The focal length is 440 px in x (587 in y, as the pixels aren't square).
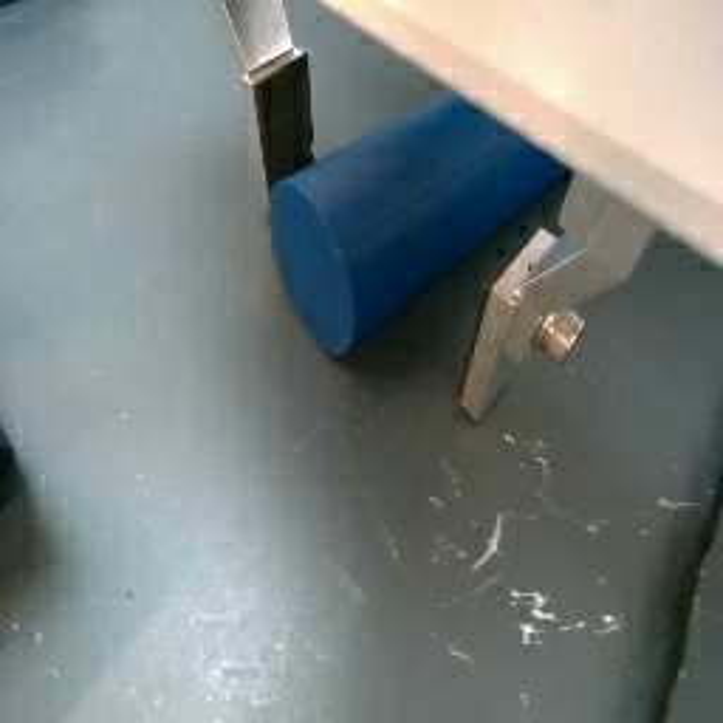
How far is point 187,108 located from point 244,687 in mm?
186

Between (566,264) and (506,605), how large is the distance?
61 mm

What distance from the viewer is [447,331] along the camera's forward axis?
0.477ft

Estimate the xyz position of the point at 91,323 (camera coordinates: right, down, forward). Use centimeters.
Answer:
(-8.4, -0.9, 14.0)

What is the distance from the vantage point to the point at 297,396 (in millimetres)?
131

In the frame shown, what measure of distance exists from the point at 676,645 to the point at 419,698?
61 millimetres

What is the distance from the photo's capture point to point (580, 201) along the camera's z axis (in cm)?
8.7

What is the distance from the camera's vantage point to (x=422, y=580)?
4.22 inches

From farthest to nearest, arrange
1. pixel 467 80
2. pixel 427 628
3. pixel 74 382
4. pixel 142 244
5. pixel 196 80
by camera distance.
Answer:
pixel 196 80 > pixel 142 244 > pixel 74 382 > pixel 427 628 > pixel 467 80

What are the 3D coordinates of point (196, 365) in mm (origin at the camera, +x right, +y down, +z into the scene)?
(-48, 1, 134)

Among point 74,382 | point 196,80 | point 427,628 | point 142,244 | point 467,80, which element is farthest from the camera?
point 196,80

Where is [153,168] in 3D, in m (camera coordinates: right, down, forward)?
(-0.082, -0.060, 0.181)

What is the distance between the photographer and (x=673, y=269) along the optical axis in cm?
16.6

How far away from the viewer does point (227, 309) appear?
0.478 ft

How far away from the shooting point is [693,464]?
0.126 meters

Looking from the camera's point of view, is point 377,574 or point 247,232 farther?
point 247,232

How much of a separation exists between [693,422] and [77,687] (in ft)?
0.563

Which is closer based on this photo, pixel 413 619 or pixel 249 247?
pixel 413 619

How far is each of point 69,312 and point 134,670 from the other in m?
0.090

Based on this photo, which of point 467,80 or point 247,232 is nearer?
point 467,80

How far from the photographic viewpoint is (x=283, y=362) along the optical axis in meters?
0.137

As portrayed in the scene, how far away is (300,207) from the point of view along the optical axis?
0.115 meters

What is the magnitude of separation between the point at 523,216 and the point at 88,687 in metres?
0.178
